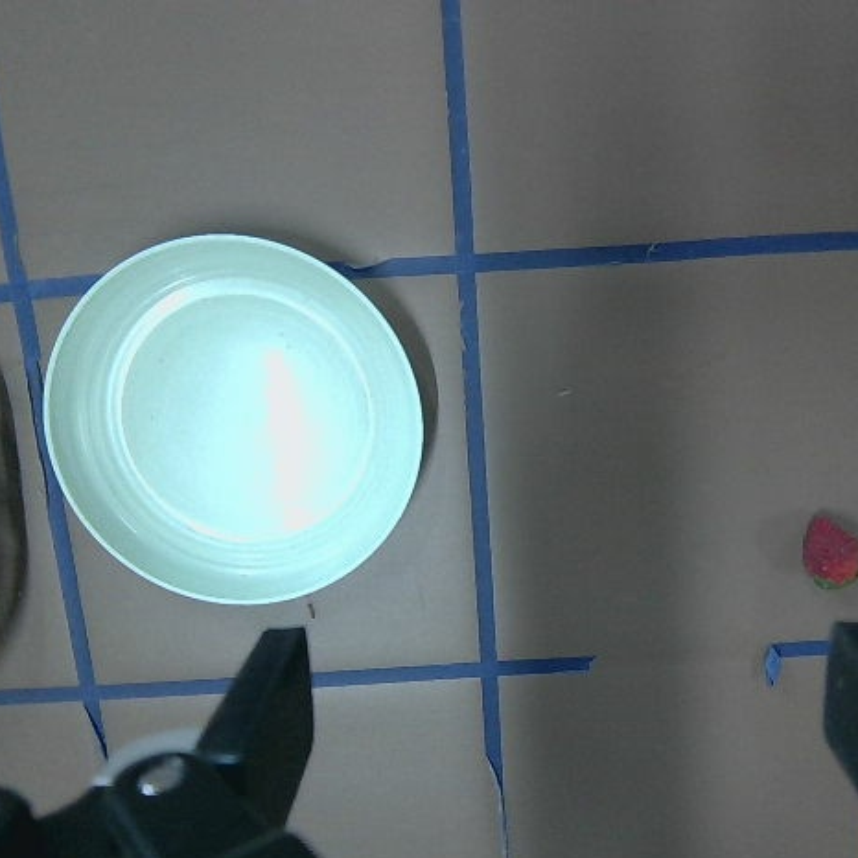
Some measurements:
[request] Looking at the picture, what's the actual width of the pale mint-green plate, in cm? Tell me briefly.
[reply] I'd put it at 19.6 cm.
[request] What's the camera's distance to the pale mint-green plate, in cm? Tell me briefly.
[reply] It's about 47.1 cm away.
